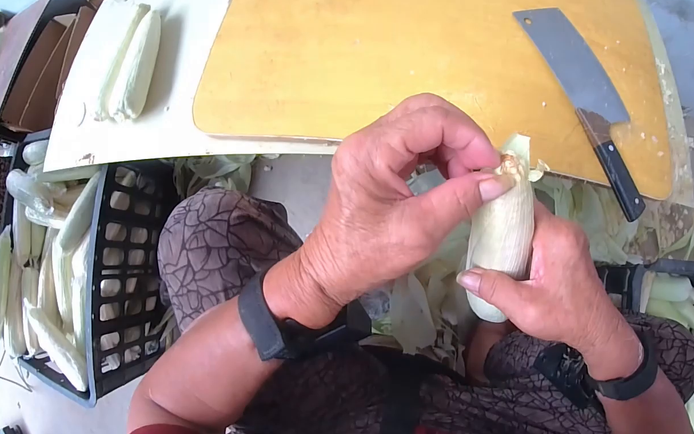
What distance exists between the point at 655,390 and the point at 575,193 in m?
0.485

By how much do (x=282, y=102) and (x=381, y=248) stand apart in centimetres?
23.7

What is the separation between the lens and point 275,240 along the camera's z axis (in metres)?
0.277

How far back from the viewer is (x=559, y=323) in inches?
7.20

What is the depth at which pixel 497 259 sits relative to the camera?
0.687ft

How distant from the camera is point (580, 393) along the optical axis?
0.212 meters

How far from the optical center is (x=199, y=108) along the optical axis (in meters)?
0.350

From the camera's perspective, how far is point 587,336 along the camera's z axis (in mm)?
182

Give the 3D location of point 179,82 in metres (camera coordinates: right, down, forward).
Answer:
(-0.210, -0.168, 0.376)

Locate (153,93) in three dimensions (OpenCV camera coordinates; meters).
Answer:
(-0.246, -0.157, 0.373)

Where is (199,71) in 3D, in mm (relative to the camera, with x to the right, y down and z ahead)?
(-184, -178, 376)

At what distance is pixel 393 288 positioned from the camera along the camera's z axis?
584 mm

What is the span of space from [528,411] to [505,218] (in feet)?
0.801

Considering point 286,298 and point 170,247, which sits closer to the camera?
point 286,298

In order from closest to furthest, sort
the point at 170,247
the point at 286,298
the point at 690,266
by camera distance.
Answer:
the point at 286,298, the point at 170,247, the point at 690,266

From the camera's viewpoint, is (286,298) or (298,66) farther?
(298,66)

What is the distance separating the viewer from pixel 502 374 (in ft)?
1.453

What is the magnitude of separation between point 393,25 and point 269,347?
0.343m

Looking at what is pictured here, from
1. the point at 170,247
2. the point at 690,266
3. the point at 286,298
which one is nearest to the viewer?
the point at 286,298

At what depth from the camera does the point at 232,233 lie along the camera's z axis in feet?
0.802

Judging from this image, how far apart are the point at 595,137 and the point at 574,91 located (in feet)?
0.202

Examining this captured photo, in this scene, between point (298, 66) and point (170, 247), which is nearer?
point (170, 247)

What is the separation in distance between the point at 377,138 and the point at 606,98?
36.2cm
